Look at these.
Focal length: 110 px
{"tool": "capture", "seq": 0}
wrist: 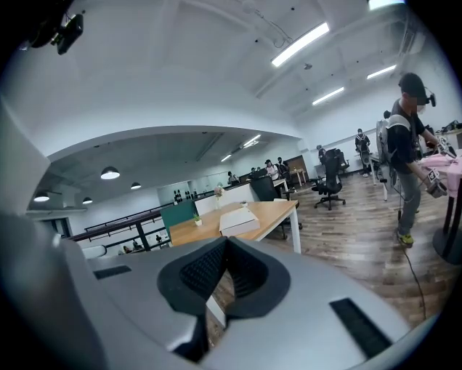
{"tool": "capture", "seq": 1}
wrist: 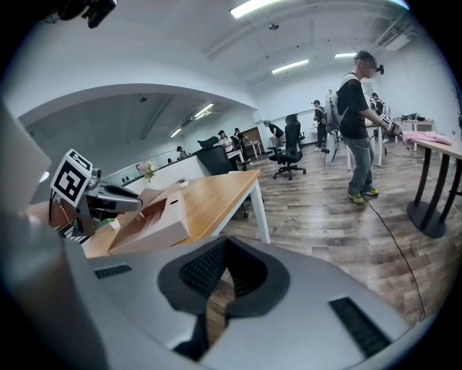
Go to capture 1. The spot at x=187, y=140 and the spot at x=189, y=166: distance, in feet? 20.2
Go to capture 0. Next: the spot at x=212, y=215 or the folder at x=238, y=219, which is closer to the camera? folder at x=238, y=219
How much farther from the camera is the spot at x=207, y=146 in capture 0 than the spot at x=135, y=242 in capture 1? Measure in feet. 17.4
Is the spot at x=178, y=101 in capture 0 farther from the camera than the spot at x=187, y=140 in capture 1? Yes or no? no
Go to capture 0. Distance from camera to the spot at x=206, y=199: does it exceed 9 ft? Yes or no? no
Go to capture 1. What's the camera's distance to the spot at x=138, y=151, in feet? 15.6
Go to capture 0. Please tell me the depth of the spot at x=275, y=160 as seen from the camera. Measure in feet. 19.1
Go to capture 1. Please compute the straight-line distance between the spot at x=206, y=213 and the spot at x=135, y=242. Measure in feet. 0.7
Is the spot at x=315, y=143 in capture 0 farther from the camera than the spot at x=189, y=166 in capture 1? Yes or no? yes
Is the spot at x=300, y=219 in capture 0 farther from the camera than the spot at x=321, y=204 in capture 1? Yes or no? yes
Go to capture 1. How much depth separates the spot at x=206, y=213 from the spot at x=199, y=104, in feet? 13.3
